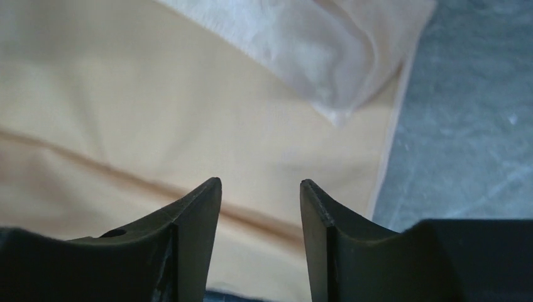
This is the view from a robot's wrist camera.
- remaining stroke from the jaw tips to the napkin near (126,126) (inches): 3.1
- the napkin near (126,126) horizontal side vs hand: left
